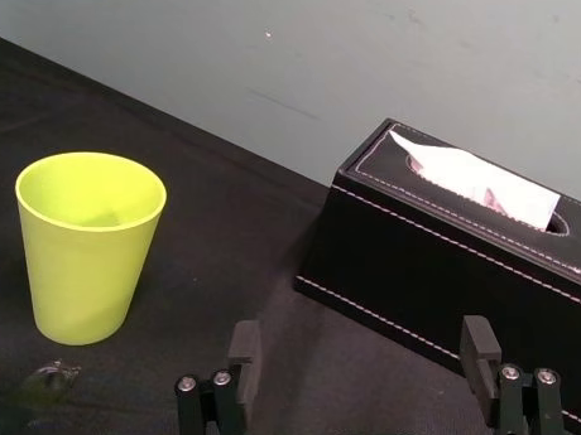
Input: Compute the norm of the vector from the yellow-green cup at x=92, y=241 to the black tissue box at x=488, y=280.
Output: 20.8 cm.
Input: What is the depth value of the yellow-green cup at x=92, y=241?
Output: 20.7 cm.
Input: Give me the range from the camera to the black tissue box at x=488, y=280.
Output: 28.5 cm.
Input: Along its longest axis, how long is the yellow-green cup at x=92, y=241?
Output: 9.5 cm.
